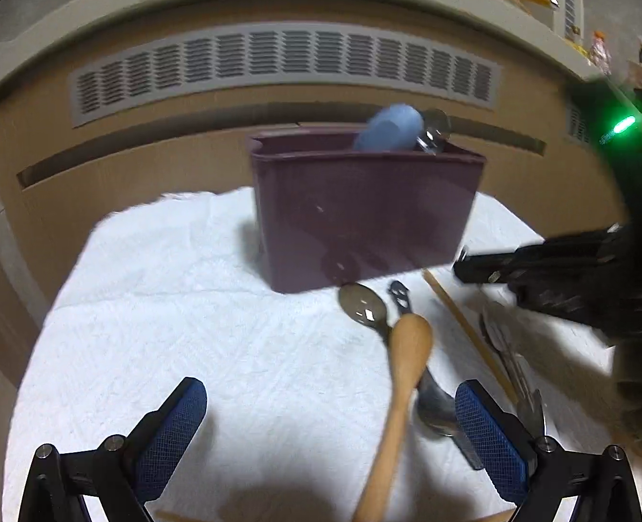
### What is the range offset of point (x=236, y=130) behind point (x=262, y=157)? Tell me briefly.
That's about 16.2cm.

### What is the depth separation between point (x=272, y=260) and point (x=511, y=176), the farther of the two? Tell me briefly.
Point (x=511, y=176) sits 21.5cm further back.

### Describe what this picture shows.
A robot gripper faces a table covered with a white cloth, where metal and wooden utensils lie in front of a purple bin.

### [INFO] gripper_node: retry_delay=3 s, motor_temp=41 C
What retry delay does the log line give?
The log line gives a retry delay of 3 s.

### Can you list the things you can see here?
There is a purple bin, metal and wooden utensils, a white cloth, a vent grille, black gripper fingers with blue pads, and part of a black robot arm.

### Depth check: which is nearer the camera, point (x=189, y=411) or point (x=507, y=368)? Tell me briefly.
Point (x=189, y=411) is the nearer one.

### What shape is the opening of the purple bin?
Roughly rectangular

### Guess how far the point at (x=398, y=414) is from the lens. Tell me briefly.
Close to 13.8cm.

